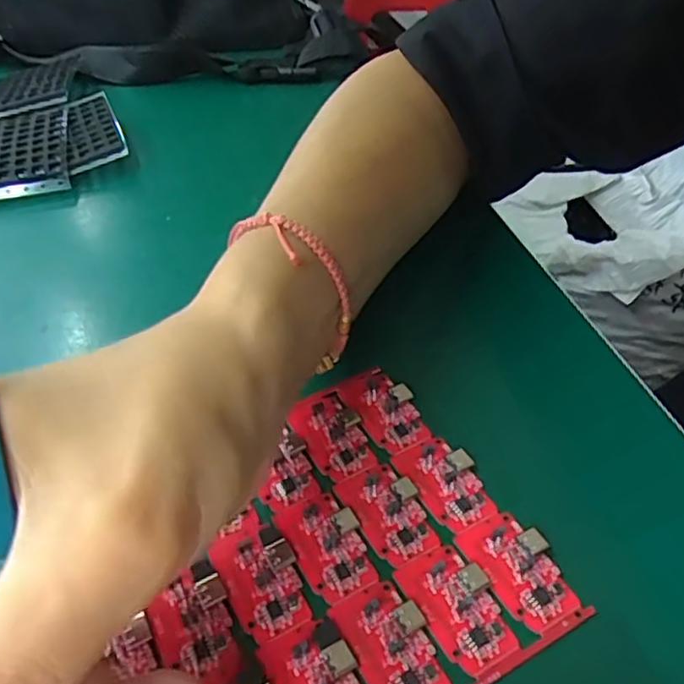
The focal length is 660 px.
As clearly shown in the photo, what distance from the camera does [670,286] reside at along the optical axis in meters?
0.741

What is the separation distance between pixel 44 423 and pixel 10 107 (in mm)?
372

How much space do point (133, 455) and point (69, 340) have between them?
0.175 meters

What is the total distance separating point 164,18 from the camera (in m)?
0.517

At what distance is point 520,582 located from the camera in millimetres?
190

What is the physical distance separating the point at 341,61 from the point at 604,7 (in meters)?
0.256

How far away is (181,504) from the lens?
0.122 meters

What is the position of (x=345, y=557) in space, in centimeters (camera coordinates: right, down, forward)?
(0.1, 6.6, 19.8)

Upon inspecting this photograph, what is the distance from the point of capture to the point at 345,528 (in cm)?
20.4

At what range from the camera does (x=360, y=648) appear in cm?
17.8

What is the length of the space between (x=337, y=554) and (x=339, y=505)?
18mm

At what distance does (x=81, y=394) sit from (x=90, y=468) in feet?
0.058

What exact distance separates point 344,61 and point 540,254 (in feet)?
1.396

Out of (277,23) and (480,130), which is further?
(277,23)

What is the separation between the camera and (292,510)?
0.693 feet

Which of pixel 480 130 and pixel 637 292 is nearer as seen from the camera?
pixel 480 130

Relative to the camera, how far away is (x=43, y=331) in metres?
0.283

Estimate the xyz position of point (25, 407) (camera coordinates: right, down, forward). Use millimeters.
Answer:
(-62, 13, 129)

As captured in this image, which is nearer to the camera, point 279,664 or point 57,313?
point 279,664

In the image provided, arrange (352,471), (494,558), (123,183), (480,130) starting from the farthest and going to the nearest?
1. (123,183)
2. (480,130)
3. (352,471)
4. (494,558)

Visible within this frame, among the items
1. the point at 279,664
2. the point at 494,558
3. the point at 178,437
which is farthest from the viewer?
the point at 494,558

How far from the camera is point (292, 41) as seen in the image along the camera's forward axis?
517 mm

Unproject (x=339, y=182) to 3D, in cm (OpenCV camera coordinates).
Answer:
(-0.1, -5.8, 24.0)
